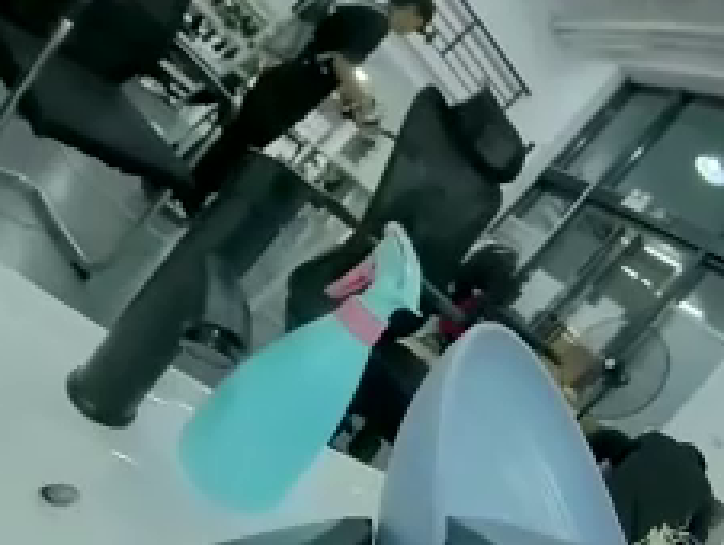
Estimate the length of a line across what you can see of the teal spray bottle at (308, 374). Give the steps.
Real size ≈ 19.9 cm
Edge pixels: (206, 495), (414, 251)
Size in pixels = √((414 − 206)² + (495 − 251)²) = 321 px
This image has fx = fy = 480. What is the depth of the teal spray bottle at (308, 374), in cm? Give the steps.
Depth = focal length × real size / size in pixels = 480 × 19.9 / 321 = 29.8 cm
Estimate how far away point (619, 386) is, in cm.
323.2
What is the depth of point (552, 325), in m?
4.29
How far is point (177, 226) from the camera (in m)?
2.09
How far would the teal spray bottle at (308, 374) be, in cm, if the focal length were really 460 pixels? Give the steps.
Depth = focal length × real size / size in pixels = 460 × 19.9 / 321 = 28.5 cm
